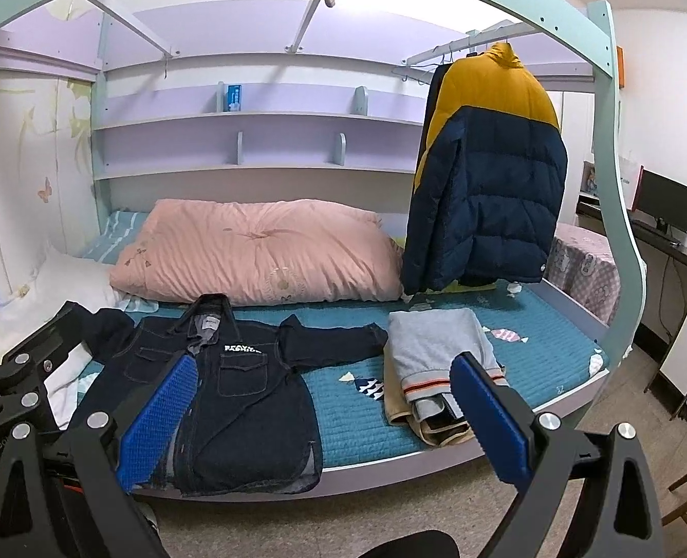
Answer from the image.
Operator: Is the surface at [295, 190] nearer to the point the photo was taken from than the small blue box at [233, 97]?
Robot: No.
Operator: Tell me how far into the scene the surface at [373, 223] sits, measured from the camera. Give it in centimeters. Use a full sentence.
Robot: The image puts the surface at [373, 223] at a depth of 122.2cm.
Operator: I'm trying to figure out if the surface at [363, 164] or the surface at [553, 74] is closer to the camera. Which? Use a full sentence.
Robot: Comparing how far the surface at [363, 164] and the surface at [553, 74] are from the camera, the nearer is the surface at [553, 74].
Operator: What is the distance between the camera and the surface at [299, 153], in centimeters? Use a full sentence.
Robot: The camera is separated from the surface at [299, 153] by 139.3cm.
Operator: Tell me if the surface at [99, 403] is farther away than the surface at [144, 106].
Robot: No.
